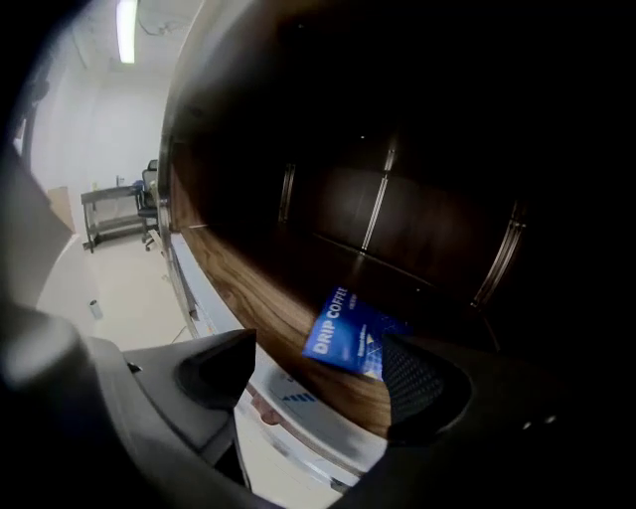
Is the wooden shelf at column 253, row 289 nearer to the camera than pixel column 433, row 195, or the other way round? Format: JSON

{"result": "wooden shelf at column 253, row 289"}

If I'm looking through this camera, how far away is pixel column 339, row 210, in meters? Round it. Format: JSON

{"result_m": 0.48}

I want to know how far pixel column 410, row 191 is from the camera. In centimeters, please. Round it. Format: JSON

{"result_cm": 34}

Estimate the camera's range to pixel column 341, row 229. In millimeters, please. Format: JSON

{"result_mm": 492}

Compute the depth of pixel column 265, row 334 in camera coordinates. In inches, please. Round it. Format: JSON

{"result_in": 5}

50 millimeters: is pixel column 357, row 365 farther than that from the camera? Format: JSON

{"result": true}

